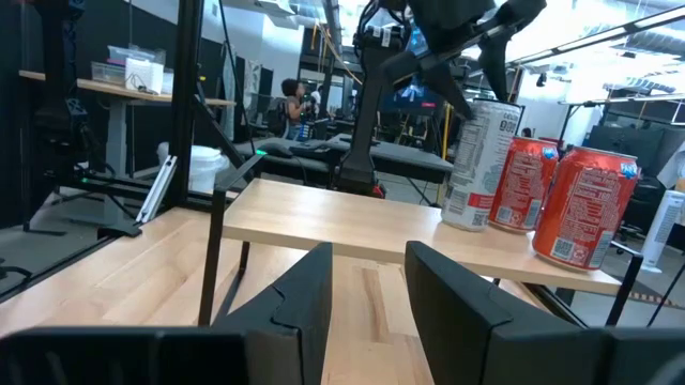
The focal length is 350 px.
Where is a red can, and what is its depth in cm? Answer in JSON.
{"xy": [595, 181], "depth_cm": 31.8}
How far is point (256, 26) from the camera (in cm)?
414.3
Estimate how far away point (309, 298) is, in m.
0.069
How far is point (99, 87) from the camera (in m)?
1.851
